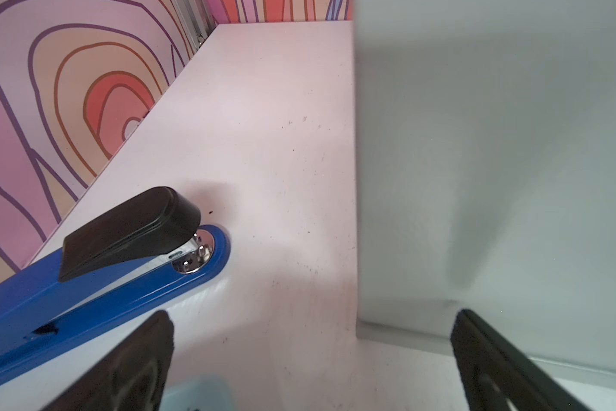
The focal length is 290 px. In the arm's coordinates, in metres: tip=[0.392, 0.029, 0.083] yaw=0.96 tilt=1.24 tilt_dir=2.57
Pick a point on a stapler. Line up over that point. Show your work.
Stapler: at (144, 253)
Spot straight below the gripper: (324, 377)
Error right in the image ≈ -0.091 m
Error up in the image ≈ 0.046 m
Image right, in the arm's axes = (cos(yaw), sin(yaw)) = (cos(0.96), sin(0.96)) = (0.574, 0.819)
Image up, in the arm's axes = (-sin(yaw), cos(yaw)) = (-0.819, 0.574)
Move = error right × image right + error up × image up = -0.091 × (0.574, 0.819) + 0.046 × (-0.819, 0.574) = (-0.090, -0.048) m
Target = tip + move = (0.392, 0.029) + (-0.090, -0.048) = (0.302, -0.019) m
Distance to move = √((-0.090)² + (-0.048)²) = 0.102 m
Already lined up (within 0.02 m)? 0.102 ≥ 0.02, so no
